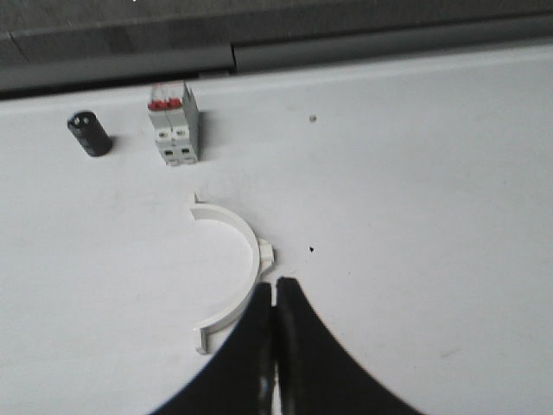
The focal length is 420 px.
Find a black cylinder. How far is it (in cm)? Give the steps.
Pixel: (83, 124)
Opposite edges: (79, 141), (101, 125)
Apparent size = sqrt((101 - 79)^2 + (141 - 125)^2) = 27 px
Physical size: about 2.8 cm
Distance from the camera = focal length * physical size / apparent size = 420 * 2.8 / 27 = 43.6 cm
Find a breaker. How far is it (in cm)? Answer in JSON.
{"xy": [174, 116], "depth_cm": 42.1}
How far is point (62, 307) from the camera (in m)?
0.382
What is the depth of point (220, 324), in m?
0.354
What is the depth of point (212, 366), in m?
0.075
